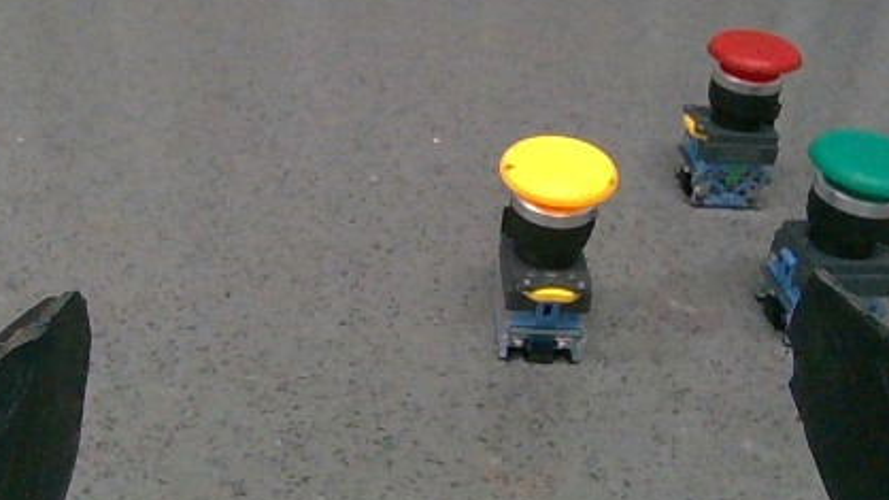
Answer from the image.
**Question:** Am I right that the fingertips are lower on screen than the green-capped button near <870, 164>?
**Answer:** Yes.

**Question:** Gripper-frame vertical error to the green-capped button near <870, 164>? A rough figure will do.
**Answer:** The gripper's vertical error to the green-capped button near <870, 164>, expressed in its own frame, is 8cm down.

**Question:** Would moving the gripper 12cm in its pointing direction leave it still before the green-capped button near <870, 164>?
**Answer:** yes

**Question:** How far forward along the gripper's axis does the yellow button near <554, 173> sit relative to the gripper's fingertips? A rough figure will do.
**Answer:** It's 15cm.

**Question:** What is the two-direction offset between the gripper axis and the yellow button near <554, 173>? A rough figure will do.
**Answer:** Aligning the claw with the yellow button near <554, 173> in the gripper's own frame takes 6cm to the right and 8cm down.

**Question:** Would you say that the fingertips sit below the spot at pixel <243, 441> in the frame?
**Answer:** No.

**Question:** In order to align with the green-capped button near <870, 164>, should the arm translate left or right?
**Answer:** For the green-capped button near <870, 164>, it's right.

